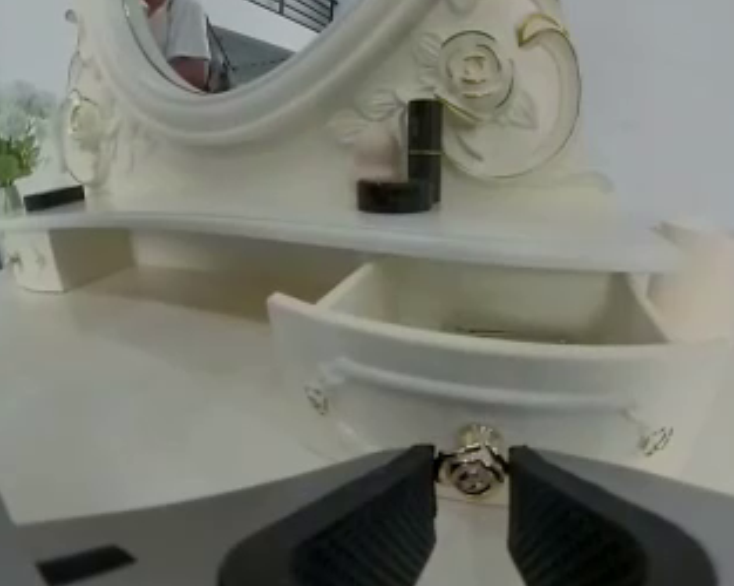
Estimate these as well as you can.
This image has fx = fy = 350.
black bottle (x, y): (420, 155)
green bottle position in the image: Not in the image.
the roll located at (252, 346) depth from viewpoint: Not in frame.
